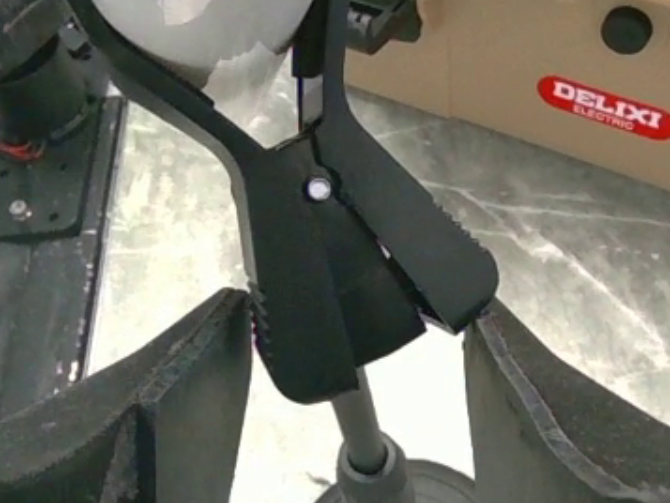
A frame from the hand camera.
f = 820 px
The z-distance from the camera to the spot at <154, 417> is 9 centimetres.
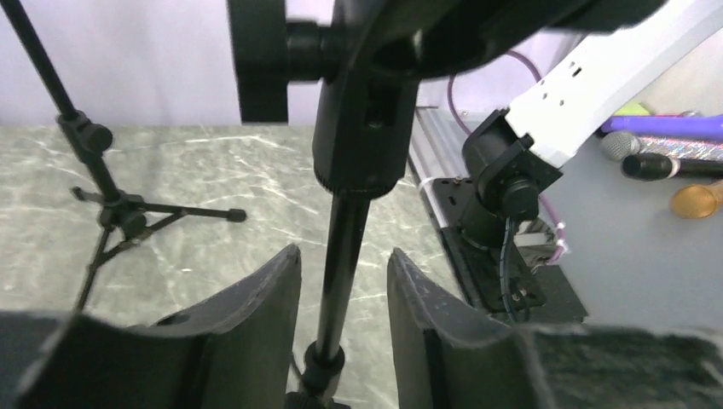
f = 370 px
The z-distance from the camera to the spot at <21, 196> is 41 centimetres.
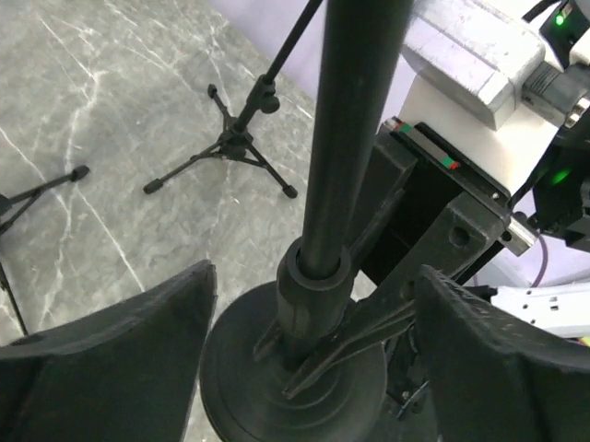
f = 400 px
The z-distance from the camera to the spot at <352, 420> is 20 centimetres.
